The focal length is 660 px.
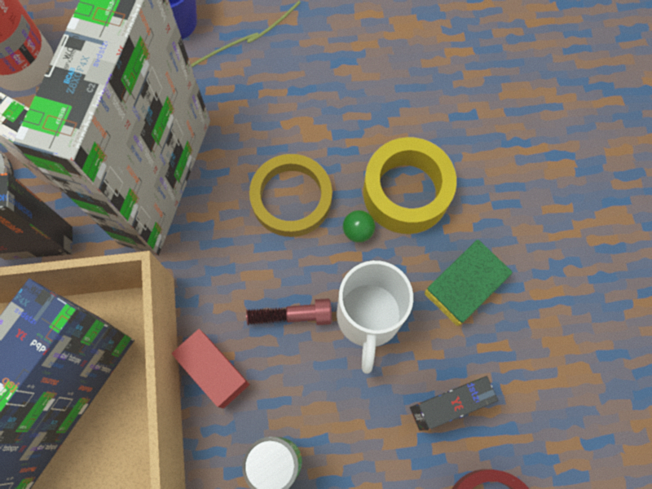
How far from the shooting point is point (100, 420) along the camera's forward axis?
76.1 cm

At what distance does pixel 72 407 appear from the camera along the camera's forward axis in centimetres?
71.8

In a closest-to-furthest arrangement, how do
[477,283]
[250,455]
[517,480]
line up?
1. [250,455]
2. [517,480]
3. [477,283]

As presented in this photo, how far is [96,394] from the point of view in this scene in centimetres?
76.7

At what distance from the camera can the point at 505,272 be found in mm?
785

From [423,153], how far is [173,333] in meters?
0.37

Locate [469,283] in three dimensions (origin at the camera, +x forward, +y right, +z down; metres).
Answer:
(0.781, 0.169, 0.046)

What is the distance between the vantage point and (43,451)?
0.71 meters

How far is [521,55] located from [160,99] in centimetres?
50.1

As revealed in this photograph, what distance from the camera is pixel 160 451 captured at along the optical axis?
0.65 meters

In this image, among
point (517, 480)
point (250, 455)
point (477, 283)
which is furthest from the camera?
point (477, 283)

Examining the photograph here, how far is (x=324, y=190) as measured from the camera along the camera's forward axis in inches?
32.26

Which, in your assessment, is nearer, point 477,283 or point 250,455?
point 250,455

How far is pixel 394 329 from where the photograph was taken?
0.70 metres

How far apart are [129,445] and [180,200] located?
0.30 m

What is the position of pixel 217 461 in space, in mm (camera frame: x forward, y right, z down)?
(752, -124, 247)

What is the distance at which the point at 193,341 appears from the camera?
2.435ft

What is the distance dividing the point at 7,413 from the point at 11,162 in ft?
1.28

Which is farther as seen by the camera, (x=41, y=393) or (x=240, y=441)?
(x=240, y=441)

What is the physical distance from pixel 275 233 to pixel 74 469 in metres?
0.35

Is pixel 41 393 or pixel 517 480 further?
pixel 517 480

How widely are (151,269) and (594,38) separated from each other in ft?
2.19

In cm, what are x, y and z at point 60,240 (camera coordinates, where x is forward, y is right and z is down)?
(78.4, -31.4, -0.5)
